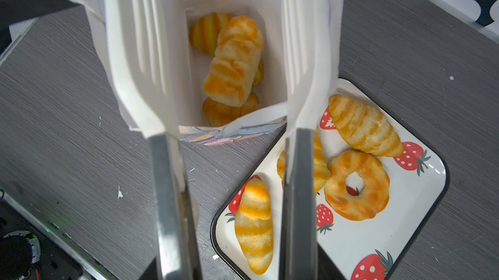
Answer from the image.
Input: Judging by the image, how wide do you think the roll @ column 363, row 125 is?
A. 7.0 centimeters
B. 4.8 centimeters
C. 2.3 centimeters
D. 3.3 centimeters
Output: A.
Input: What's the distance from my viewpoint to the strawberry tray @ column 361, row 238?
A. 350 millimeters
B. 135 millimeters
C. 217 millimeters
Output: A.
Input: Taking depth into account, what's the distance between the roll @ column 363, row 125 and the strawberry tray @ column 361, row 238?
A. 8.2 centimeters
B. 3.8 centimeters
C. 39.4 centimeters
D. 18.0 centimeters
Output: D.
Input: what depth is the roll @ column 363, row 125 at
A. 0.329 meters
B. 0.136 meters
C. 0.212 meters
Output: A.
